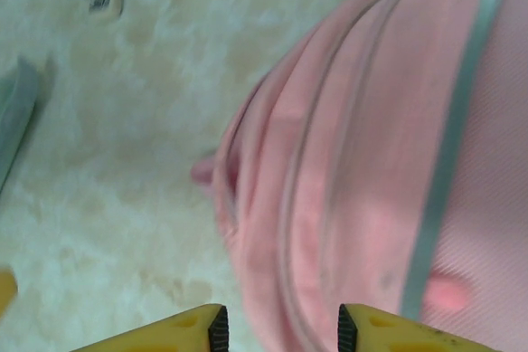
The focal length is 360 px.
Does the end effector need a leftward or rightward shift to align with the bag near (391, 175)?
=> right
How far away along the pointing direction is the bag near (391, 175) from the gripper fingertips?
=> 4.1 in
